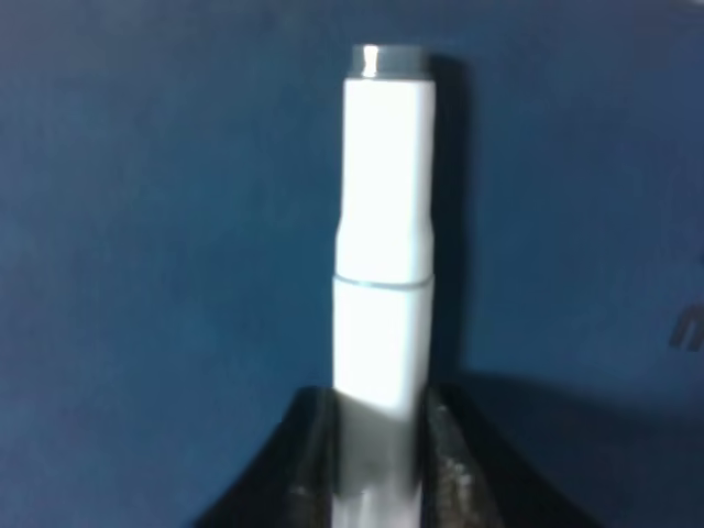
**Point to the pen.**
(380, 243)

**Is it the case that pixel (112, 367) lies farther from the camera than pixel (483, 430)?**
yes

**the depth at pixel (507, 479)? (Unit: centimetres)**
8.6 centimetres

